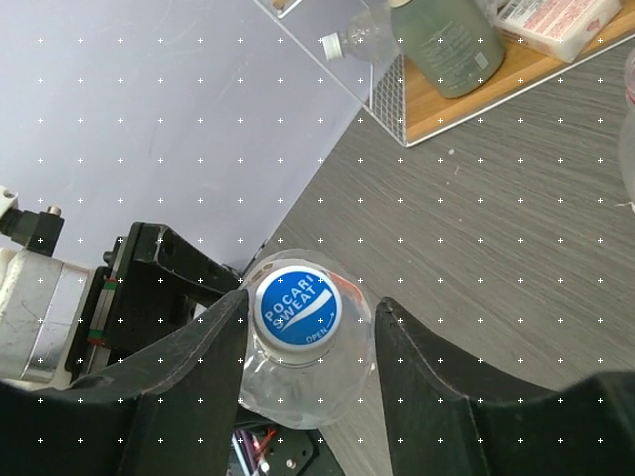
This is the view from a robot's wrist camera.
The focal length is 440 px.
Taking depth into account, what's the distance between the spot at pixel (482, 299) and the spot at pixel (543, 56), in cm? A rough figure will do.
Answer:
27 centimetres
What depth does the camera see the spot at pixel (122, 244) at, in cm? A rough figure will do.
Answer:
22 centimetres
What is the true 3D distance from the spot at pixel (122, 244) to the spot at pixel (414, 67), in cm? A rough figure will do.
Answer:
53 centimetres
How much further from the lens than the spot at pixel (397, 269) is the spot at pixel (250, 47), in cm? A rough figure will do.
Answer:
14 centimetres
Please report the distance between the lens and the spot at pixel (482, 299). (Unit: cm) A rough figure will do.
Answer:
43 centimetres
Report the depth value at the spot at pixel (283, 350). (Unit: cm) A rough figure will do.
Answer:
14 centimetres
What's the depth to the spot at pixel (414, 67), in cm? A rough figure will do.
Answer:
62 centimetres
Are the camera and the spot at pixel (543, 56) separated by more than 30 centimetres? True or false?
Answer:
true
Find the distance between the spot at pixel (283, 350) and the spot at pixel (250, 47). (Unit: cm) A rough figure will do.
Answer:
61 centimetres
